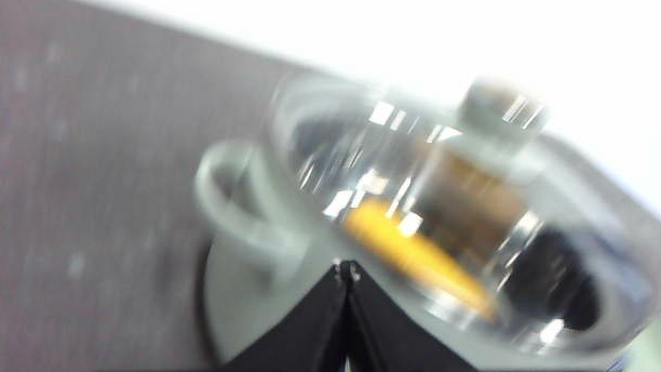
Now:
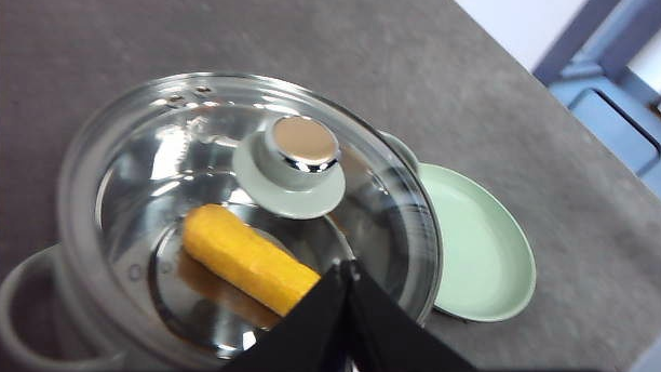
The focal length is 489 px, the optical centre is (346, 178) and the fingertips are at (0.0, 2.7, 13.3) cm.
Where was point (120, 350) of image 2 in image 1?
[296, 228]
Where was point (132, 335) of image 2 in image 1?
[312, 210]
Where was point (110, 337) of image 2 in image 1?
[290, 207]
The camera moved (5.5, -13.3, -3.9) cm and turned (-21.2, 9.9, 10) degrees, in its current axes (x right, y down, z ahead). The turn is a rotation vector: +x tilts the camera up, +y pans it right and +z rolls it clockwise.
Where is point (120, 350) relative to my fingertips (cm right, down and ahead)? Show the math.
In image 1: (296, 228)
Lens distortion: small
With the camera's turn undone = (296, 228) rotated by (21.2, -9.9, -10) degrees = (199, 59)
Disparity in y = 59 − 350 = -291 px
Pixels from centre = 59 − 178 = -119 px
Depth = (focal length × move down − pixels from centre × move ahead) / disparity = (489 × (-13.3) − (-119) × (-3.9)) / (-291) = (-6503.7 − 464.1) / (-291) = -6967.8 / (-291) = 23.9 cm
Right of the camera = (x − centre x) × depth / focal length = (120 − 346) × 23.9 / 489 = -11.0 cm
Down from the camera = (y − centre y) × depth / focal length = (350 − 178) × 23.9 / 489 = 8.4 cm
From the fingertips = (right, down, depth) − fingertips = (-11.0, 8.4, 23.9) − (0.0, 2.7, 13.3) = (-11.0, 5.7, 10.6) cm
Between the fingers? no
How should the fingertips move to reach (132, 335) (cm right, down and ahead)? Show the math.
In image 1: (312, 210)
Lens distortion: small
With the camera's turn undone = (312, 210) rotated by (21.2, -9.9, -10) degrees = (211, 37)
Disparity in y = 37 − 335 = -298 px
Pixels from centre = 37 − 178 = -141 px
Depth = (focal length × move down − pixels from centre × move ahead) / disparity = (489 × (-13.3) − (-141) × (-3.9)) / (-298) = (-6503.7 − 549.9) / (-298) = -7053.6 / (-298) = 23.7 cm
Right of the camera = (x − centre x) × depth / focal length = (132 − 346) × 23.7 / 489 = -10.4 cm
Down from the camera = (y − centre y) × depth / focal length = (335 − 178) × 23.7 / 489 = 7.6 cm
From the fingertips = (right, down, depth) − fingertips = (-10.4, 7.6, 23.7) − (0.0, 2.7, 13.3) = (-10.4, 4.9, 10.4) cm
Between the fingers? no
